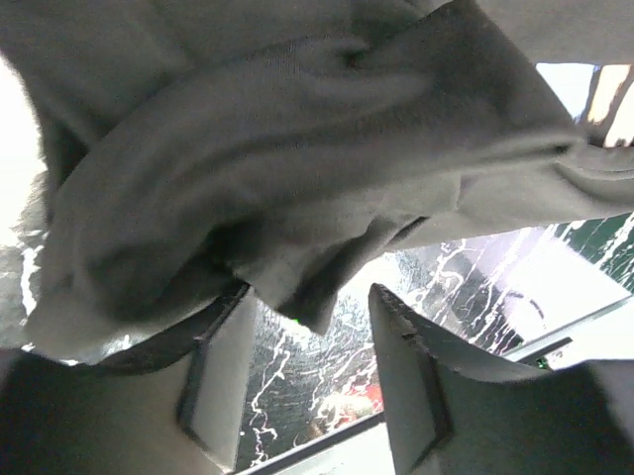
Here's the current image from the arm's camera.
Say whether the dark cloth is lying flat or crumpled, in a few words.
Crumpled, with folds
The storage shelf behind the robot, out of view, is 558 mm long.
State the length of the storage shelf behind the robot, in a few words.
558 mm
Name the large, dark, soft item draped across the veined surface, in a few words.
A piece of dark fabric
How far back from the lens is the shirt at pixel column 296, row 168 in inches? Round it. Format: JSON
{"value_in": 4}
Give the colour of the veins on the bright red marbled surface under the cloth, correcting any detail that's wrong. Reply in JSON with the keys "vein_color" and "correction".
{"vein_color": "white", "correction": "The marbled surface is dark, not bright red."}
